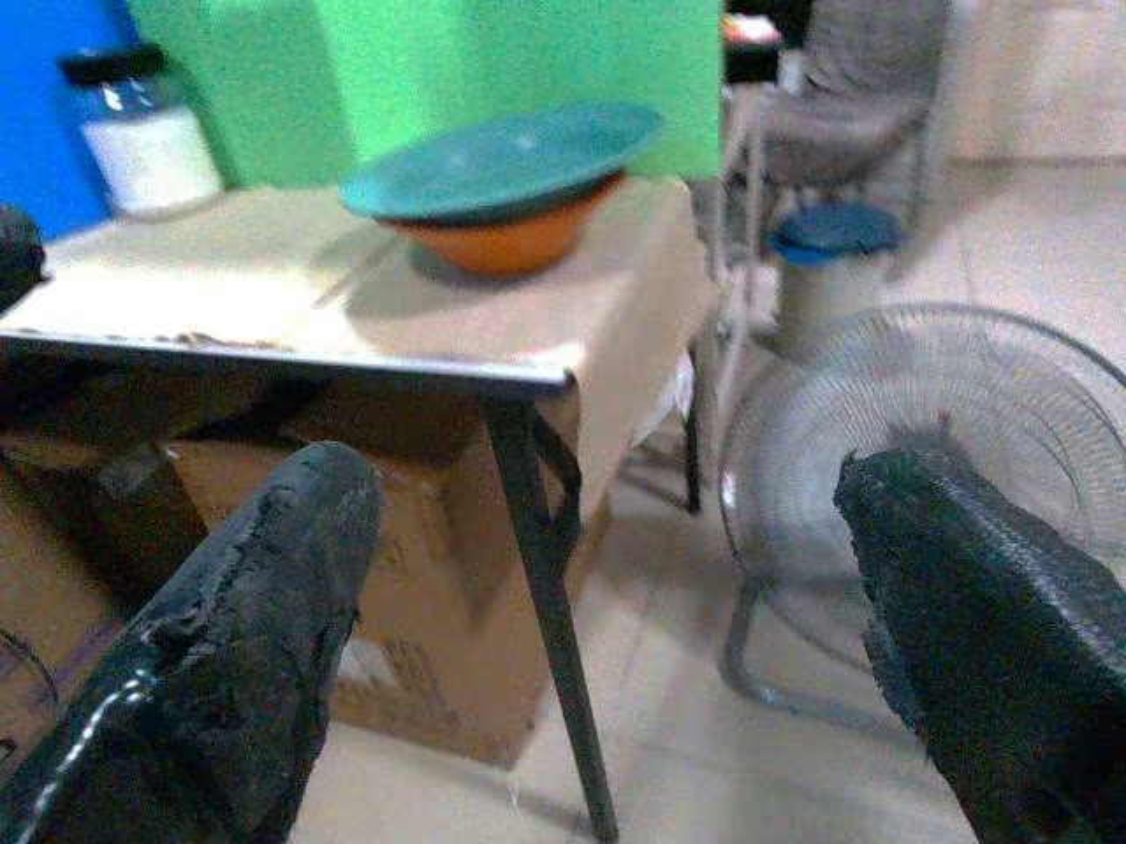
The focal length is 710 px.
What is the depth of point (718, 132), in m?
0.58
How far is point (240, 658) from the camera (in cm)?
6.3
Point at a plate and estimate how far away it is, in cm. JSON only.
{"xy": [514, 166], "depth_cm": 53.0}
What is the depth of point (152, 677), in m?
0.06
